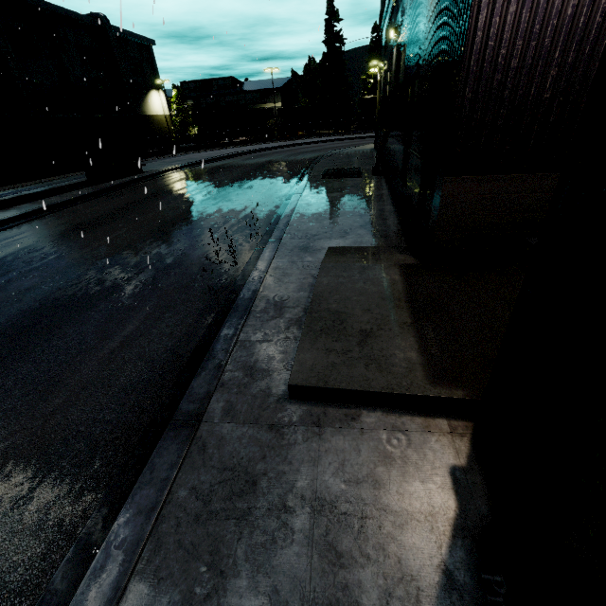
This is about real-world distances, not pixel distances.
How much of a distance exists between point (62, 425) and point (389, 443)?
3.75m

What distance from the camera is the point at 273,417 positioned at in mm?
3188

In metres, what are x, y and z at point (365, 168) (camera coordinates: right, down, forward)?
(3.62, -7.75, 17.41)

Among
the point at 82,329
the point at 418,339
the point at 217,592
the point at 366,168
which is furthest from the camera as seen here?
the point at 366,168

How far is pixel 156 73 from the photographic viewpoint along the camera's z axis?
52906 mm

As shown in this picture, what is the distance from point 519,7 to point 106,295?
26.5ft

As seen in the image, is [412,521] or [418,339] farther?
[418,339]

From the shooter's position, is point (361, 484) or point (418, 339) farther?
point (418, 339)

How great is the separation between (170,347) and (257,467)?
107 inches

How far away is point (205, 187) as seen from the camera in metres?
16.8

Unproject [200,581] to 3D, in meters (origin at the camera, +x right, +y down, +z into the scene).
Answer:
(-0.70, 1.91, 2.07)

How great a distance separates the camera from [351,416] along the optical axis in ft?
10.3

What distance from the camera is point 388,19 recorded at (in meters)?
17.6

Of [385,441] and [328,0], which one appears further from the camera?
[328,0]

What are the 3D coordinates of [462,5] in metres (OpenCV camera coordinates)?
(2.17, -4.06, 4.13)

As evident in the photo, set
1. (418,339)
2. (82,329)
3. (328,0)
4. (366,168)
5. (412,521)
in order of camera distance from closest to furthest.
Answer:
(412,521), (418,339), (82,329), (366,168), (328,0)

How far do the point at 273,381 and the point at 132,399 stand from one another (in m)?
1.87

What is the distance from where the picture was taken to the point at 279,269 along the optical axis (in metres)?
6.34

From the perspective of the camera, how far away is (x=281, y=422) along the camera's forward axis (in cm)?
312

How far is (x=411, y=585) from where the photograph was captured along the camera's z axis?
199cm

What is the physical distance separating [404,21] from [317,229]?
8138mm

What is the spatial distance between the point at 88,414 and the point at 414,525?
377 cm

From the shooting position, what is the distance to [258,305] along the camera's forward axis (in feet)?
16.9
